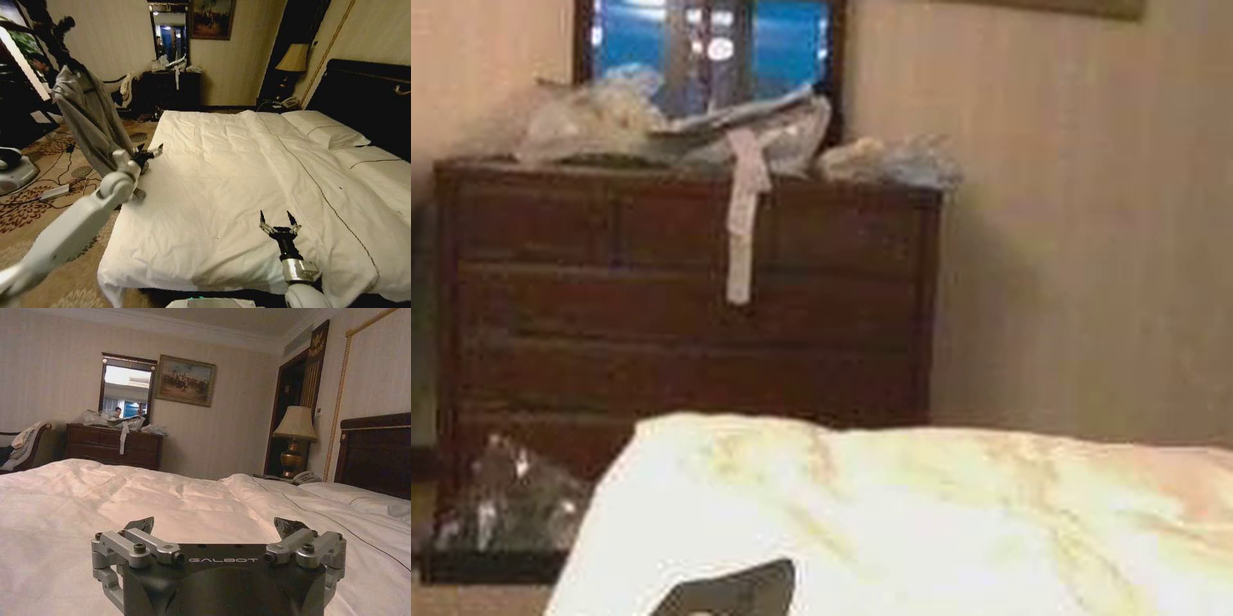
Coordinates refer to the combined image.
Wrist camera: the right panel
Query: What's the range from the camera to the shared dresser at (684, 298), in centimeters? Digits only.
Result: 305
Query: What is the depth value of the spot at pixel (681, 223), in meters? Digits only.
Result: 3.03
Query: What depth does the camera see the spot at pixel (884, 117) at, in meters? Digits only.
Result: 3.52
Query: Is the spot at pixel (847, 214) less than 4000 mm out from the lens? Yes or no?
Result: yes
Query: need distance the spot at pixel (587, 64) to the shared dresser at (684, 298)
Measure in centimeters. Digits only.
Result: 78
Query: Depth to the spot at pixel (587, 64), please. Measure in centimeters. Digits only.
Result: 341
